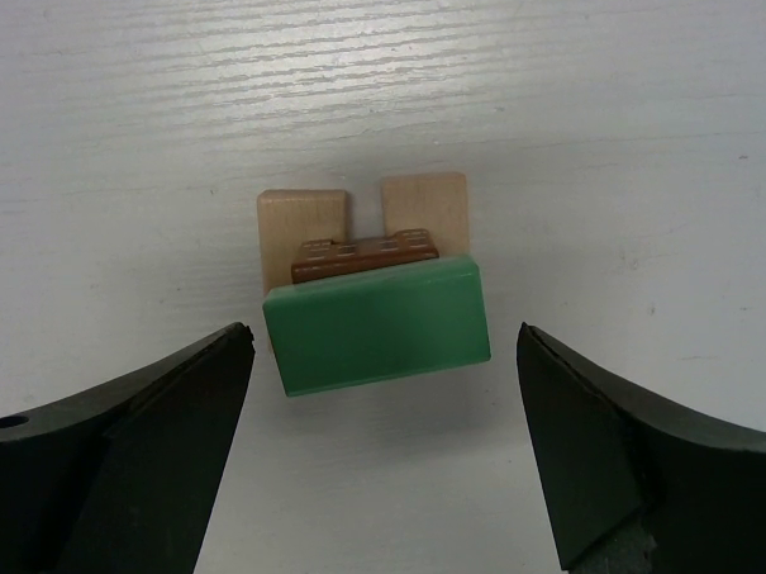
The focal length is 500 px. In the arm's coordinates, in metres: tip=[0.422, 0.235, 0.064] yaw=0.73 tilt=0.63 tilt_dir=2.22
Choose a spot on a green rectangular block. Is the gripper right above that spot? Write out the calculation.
Green rectangular block: at (403, 319)
Spot straight below the gripper: (384, 337)
Error right in the picture ≈ 0.006 m
Error up in the picture ≈ 0.010 m
Picture right, in the arm's axes = (cos(yaw), sin(yaw)) = (cos(0.73), sin(0.73)) = (0.745, 0.667)
Picture up, in the arm's axes = (-sin(yaw), cos(yaw)) = (-0.667, 0.745)
Move = error right × picture right + error up × picture up = 0.006 × (0.745, 0.667) + 0.010 × (-0.667, 0.745) = (-0.002, 0.011) m
Goal = tip + move = (0.422, 0.235) + (-0.002, 0.011) = (0.420, 0.246) m
Length of the move = √((-0.002)² + 0.011²) = 0.011 m
Lined up (within 0.02 m)? 0.011 < 0.02, so yes
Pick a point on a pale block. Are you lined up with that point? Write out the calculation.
Pale block: at (428, 202)
Spot straight below the gripper: (384, 337)
Error right in the picture ≈ 0.016 m
Error up in the picture ≈ 0.038 m
Picture right, in the arm's axes = (cos(yaw), sin(yaw)) = (cos(0.73), sin(0.73)) = (0.745, 0.667)
Picture up, in the arm's axes = (-sin(yaw), cos(yaw)) = (-0.667, 0.745)
Move = error right × picture right + error up × picture up = 0.016 × (0.745, 0.667) + 0.038 × (-0.667, 0.745) = (-0.013, 0.039) m
Goal = tip + move = (0.422, 0.235) + (-0.013, 0.039) = (0.409, 0.274) m
Length of the move = √((-0.013)² + 0.039²) = 0.041 m
Lined up (within 0.02 m)? 0.041 ≥ 0.02, so no
